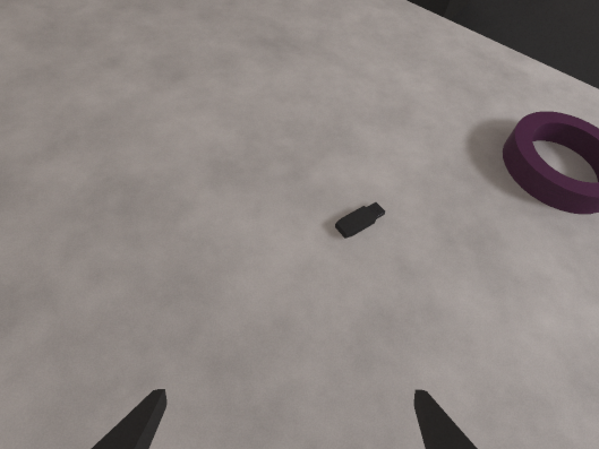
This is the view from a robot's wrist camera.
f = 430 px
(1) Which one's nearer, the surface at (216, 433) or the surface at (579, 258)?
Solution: The surface at (216, 433)
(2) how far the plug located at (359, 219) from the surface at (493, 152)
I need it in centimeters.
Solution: 17.1 cm
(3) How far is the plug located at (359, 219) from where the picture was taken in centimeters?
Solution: 33.2 cm
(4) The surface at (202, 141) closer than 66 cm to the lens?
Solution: Yes
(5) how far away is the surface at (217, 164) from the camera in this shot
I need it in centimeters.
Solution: 36.0 cm
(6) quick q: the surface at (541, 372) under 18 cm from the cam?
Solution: No
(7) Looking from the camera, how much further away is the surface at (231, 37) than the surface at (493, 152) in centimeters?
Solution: 6.2 cm
